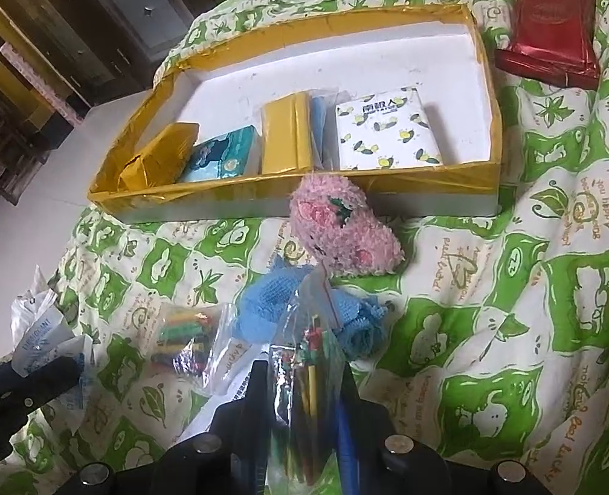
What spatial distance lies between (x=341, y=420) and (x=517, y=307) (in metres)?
0.085

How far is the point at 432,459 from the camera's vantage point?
6.5 cm

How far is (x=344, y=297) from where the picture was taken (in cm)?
15.2

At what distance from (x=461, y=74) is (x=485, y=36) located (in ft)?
0.170

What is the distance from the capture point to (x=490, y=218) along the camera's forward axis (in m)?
0.175

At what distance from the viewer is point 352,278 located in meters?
0.188

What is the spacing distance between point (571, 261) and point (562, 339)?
3.1 centimetres

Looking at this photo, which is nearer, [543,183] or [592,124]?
[592,124]

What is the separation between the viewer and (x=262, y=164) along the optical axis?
230mm

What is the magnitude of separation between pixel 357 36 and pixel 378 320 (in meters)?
0.256

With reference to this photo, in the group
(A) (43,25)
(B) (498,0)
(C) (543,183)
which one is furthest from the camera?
(A) (43,25)

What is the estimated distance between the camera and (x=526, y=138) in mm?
184

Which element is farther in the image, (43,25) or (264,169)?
(43,25)

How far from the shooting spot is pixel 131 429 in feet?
0.615

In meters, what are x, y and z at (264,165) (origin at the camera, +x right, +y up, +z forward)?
(-0.024, 0.051, 0.226)

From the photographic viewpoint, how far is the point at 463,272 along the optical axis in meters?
0.166

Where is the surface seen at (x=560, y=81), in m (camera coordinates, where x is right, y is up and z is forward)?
(0.173, 0.116, 0.189)

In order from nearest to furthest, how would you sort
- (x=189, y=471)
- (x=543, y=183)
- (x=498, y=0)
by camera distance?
1. (x=189, y=471)
2. (x=543, y=183)
3. (x=498, y=0)

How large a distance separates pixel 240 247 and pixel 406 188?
10.5 cm

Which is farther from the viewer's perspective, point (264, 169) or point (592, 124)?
point (264, 169)

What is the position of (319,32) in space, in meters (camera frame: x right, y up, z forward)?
(0.015, 0.193, 0.293)

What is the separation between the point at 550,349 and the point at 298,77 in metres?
0.284

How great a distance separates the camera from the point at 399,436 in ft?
0.244
